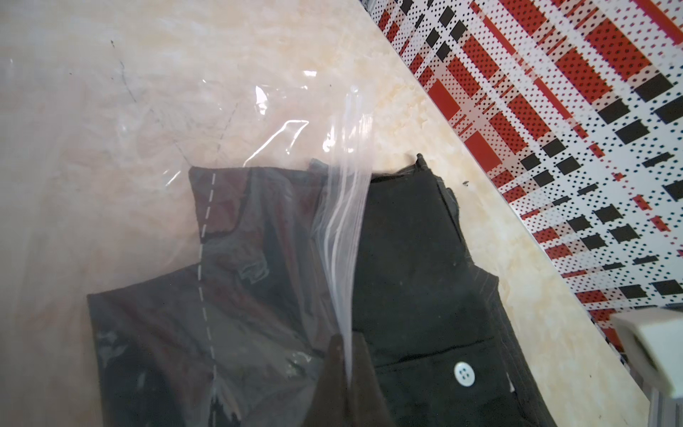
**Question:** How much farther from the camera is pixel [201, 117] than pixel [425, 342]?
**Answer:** Approximately 2 in.

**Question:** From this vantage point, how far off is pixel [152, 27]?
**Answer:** Depth: 9 in.

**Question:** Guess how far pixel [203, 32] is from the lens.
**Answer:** Roughly 10 in.

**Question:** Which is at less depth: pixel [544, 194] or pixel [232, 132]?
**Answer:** Pixel [232, 132] is the nearer one.

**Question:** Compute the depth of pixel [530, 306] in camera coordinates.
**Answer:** Its depth is about 11 in.

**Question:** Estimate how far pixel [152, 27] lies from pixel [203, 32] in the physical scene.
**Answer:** Close to 2 in.

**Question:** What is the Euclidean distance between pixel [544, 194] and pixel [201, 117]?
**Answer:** approx 19 in

